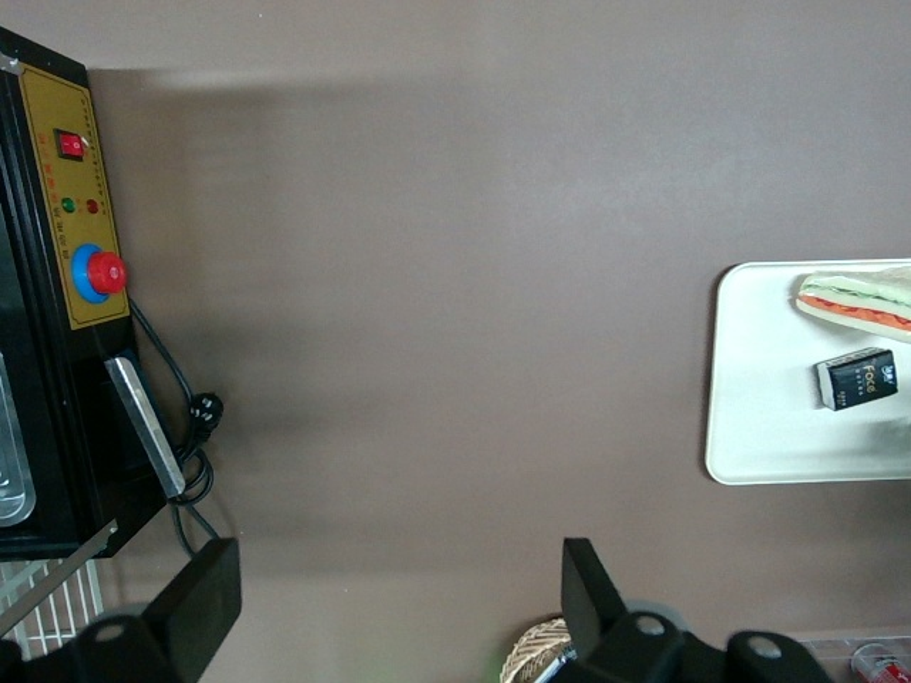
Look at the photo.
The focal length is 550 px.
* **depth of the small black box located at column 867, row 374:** 563mm
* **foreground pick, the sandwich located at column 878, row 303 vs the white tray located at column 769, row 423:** The sandwich
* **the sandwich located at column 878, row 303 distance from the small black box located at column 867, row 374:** 90mm
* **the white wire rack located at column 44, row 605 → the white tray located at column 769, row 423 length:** 839mm
